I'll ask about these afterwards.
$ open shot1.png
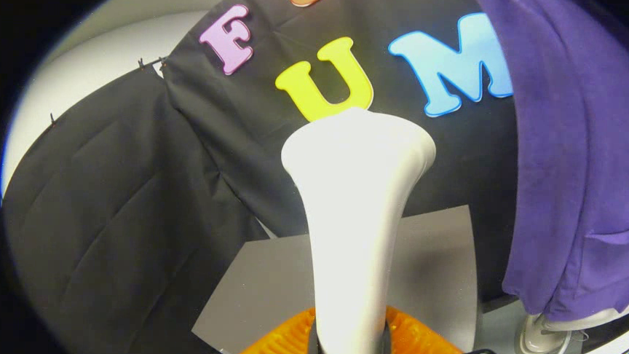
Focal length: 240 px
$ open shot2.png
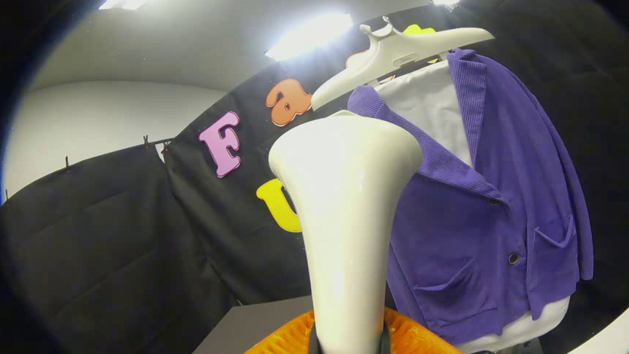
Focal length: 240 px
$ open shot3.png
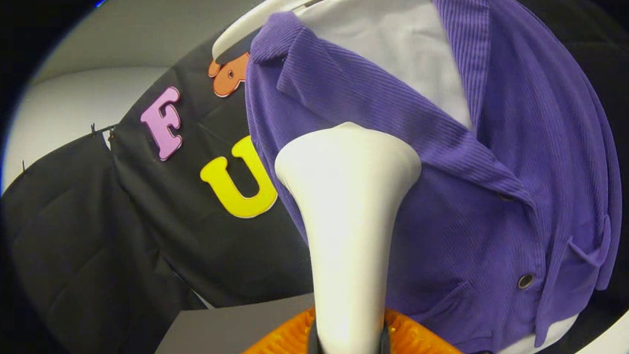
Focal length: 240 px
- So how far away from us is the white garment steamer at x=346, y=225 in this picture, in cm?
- 10.4 centimeters.
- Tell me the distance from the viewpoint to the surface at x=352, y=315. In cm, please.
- 8.8 centimeters.
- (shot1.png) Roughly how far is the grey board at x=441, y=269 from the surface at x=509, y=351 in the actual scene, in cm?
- 94.4 centimeters.
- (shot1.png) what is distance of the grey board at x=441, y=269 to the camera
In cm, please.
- 20.6 centimeters.
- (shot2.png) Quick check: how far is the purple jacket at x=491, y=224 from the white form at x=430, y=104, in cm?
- 22.9 centimeters.
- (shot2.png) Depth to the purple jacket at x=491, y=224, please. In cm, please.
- 27.3 centimeters.
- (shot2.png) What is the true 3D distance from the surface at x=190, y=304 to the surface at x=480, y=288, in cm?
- 115.5 centimeters.
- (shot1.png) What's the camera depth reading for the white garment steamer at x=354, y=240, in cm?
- 10.1 centimeters.
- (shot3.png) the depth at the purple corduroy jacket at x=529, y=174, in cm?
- 13.5 centimeters.
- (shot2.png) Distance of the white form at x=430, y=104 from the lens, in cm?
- 32.1 centimeters.
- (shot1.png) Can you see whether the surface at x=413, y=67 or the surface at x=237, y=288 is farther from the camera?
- The surface at x=413, y=67.
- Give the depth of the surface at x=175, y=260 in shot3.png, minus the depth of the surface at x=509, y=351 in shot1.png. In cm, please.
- 47.5 centimeters.
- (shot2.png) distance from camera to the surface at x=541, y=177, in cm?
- 22.9 centimeters.
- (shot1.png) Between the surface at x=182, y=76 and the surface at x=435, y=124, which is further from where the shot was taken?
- The surface at x=182, y=76.
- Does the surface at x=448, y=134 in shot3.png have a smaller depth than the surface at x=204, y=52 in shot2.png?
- Yes.
